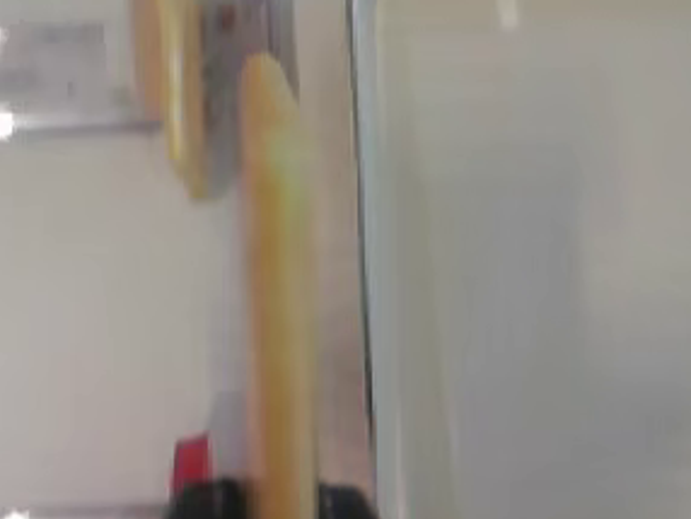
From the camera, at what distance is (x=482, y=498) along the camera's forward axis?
362 millimetres

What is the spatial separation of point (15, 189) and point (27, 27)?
49 mm

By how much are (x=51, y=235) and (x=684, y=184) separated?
0.633 feet

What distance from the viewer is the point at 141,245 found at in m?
0.357

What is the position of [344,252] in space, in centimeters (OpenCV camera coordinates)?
(0.0, -0.2, 36.1)

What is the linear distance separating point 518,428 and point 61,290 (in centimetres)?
14.5

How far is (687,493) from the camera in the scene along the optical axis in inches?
14.41

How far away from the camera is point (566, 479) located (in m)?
0.364

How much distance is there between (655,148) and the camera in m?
0.369

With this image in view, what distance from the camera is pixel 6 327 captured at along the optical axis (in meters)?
0.353

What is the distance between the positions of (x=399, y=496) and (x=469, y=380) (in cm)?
4.1

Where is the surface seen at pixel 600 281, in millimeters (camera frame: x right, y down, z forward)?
(77, 7, 366)

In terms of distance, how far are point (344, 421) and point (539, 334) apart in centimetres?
6.5

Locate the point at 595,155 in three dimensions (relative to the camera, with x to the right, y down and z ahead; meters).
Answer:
(0.076, -0.032, 0.368)

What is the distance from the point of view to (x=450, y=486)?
361 mm

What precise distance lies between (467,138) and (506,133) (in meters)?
0.012

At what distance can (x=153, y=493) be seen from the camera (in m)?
0.355

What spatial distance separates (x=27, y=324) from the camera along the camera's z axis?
0.354 meters
